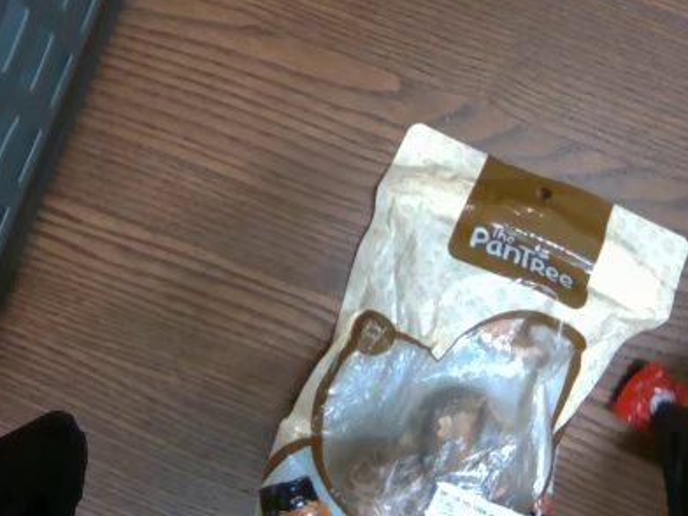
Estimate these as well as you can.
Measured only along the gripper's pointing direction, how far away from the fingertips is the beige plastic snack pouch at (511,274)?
around 16.4 cm
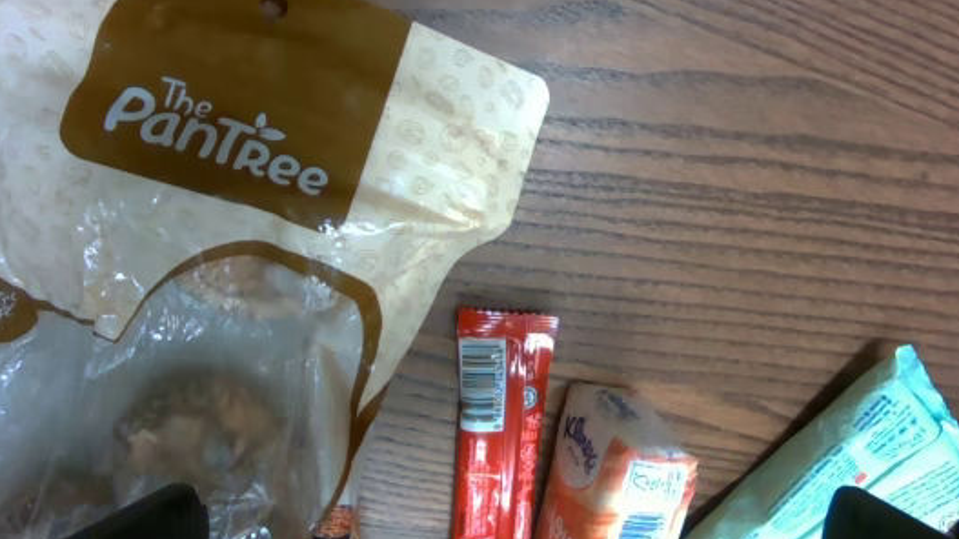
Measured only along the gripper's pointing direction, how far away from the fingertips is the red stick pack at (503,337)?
around 10.1 cm
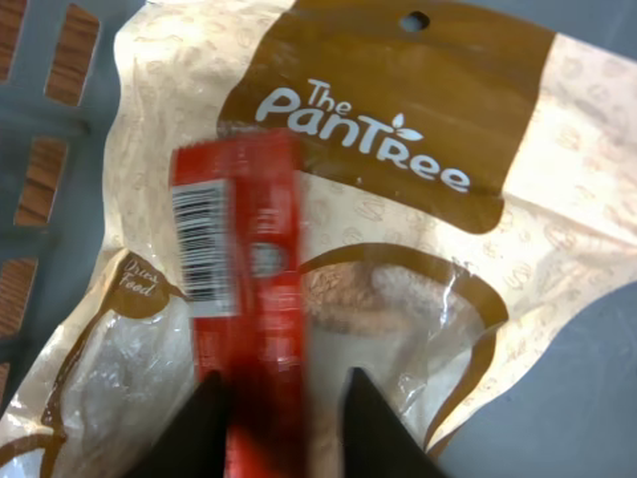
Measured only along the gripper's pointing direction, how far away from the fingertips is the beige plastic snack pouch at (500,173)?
around 3.0 cm
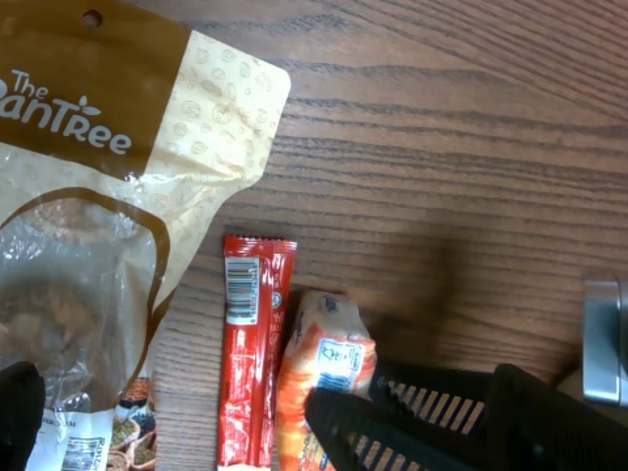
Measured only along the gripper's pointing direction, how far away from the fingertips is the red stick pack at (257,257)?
around 10.1 cm
